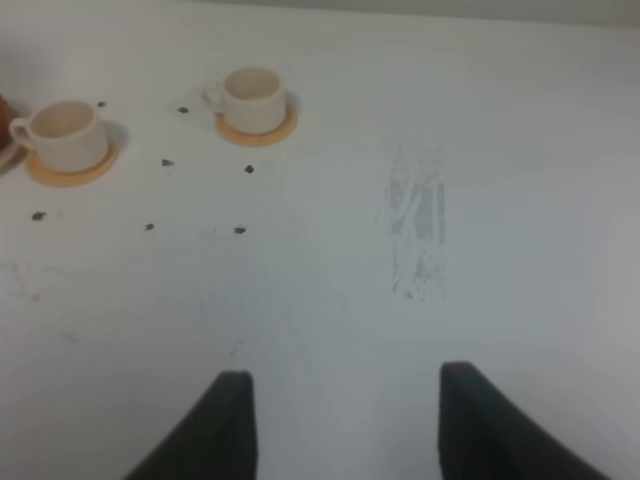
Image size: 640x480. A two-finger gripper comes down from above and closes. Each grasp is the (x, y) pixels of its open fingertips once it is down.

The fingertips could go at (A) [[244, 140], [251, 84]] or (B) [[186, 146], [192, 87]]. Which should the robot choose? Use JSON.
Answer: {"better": "A", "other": "misses"}

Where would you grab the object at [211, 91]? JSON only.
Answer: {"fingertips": [[199, 110], [296, 105]]}

